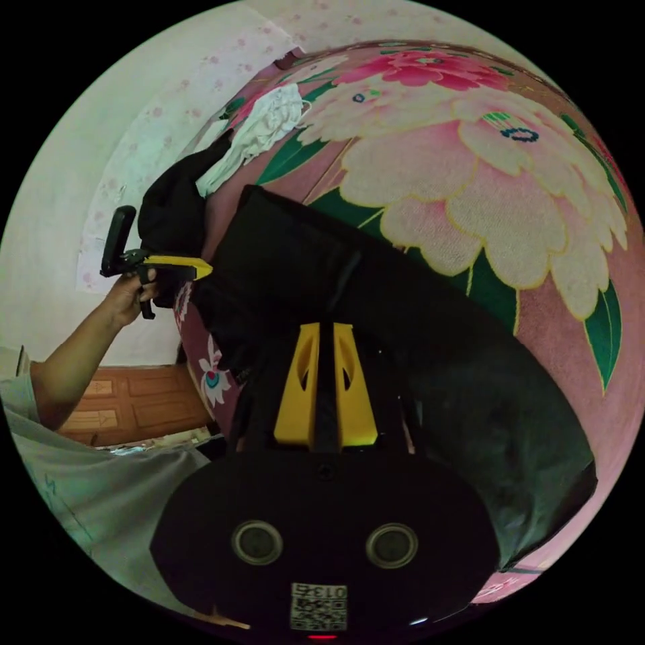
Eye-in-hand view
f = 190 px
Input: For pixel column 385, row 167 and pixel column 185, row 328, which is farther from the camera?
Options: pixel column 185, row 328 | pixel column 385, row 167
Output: pixel column 185, row 328
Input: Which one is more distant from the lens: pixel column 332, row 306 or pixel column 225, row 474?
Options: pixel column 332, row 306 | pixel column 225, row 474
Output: pixel column 332, row 306
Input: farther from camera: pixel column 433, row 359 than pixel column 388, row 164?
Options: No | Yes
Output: No
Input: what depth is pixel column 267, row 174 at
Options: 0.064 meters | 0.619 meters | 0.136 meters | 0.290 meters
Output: 0.290 meters
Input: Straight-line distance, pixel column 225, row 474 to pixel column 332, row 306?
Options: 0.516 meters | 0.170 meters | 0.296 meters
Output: 0.170 meters
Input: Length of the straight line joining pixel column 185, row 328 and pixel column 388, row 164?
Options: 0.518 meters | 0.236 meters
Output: 0.518 meters
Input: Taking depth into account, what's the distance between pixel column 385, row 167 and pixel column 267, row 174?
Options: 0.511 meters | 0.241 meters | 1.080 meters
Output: 0.241 meters
